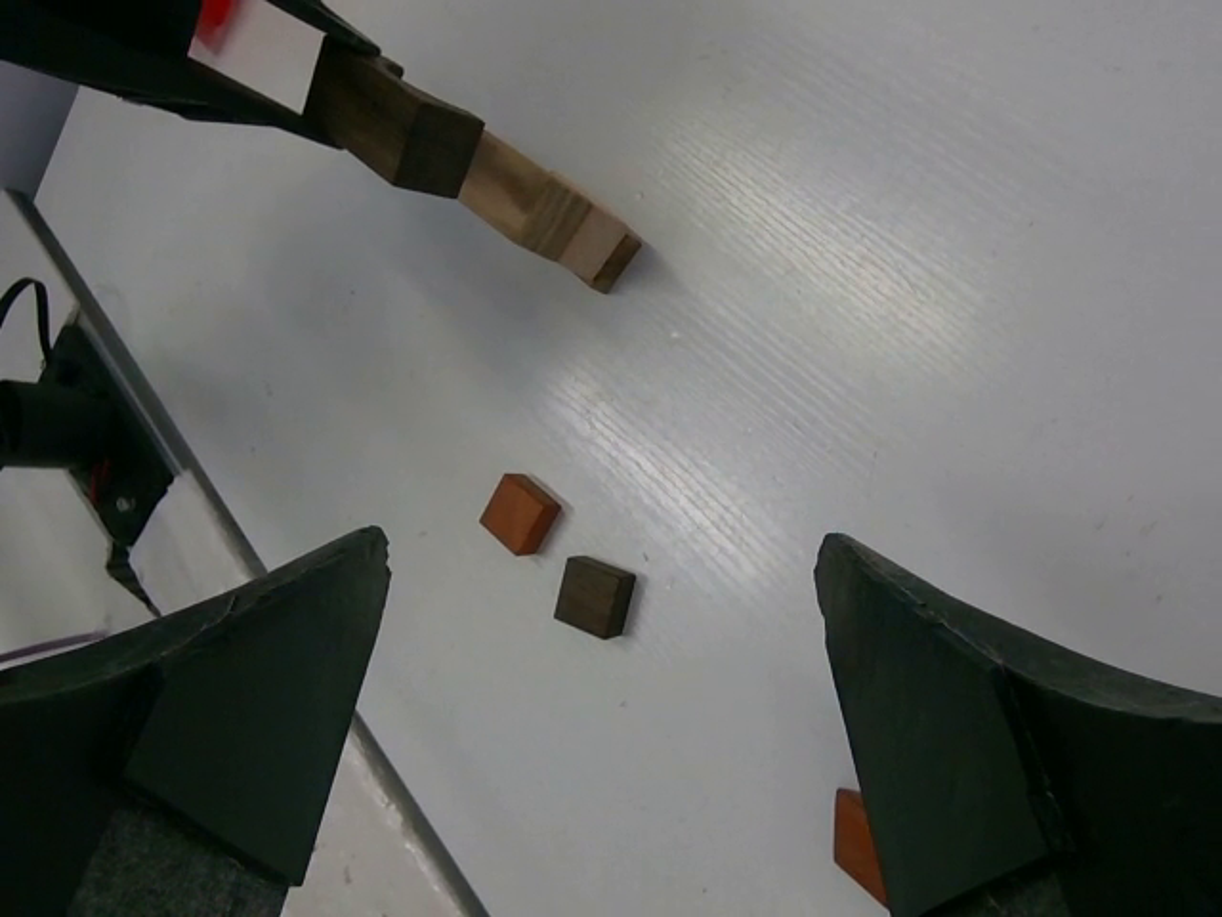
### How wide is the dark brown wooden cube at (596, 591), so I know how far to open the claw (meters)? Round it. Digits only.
0.03

